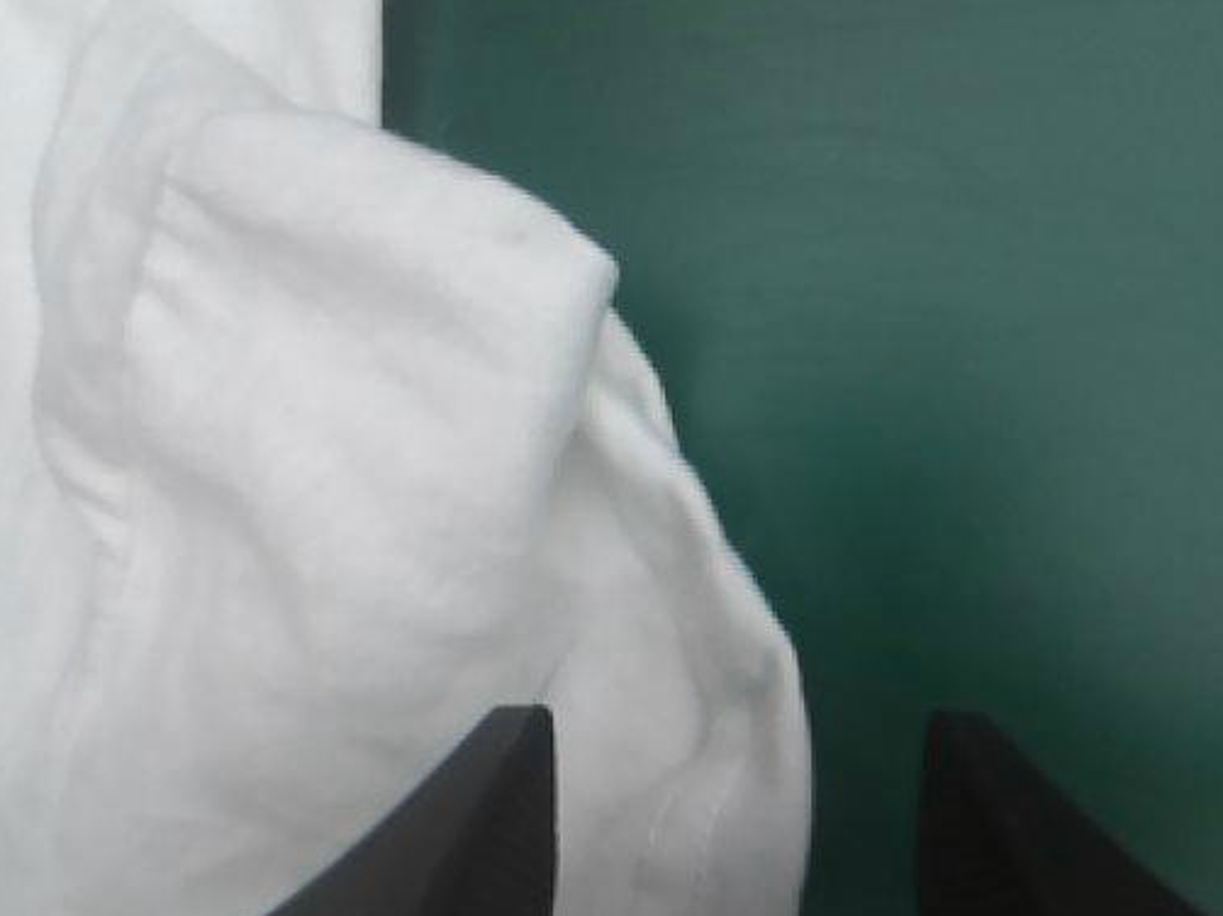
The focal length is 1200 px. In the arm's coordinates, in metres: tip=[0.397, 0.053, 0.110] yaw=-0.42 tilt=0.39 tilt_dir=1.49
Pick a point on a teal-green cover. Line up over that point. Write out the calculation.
Teal-green cover: at (1117, 320)
Going straight down, the gripper lands at: (759, 747)
Error right in the image ≈ 0.041 m
Error up in the image ≈ 0.052 m
Image right, in the arm's axes = (cos(yaw), sin(yaw)) = (cos(-0.42), sin(-0.42)) = (0.913, -0.408)
Image up, in the arm's axes = (-sin(yaw), cos(yaw)) = (0.408, 0.913)
Move = error right × image right + error up × image up = 0.041 × (0.913, -0.408) + 0.052 × (0.408, 0.913) = (0.059, 0.031) m
New position = tip + move = (0.397, 0.053) + (0.059, 0.031) = (0.456, 0.084) m
Distance to move = √(0.059² + 0.031²) = 0.067 m
Lined up already (within 0.02 m)? 0.067 ≥ 0.02, so no
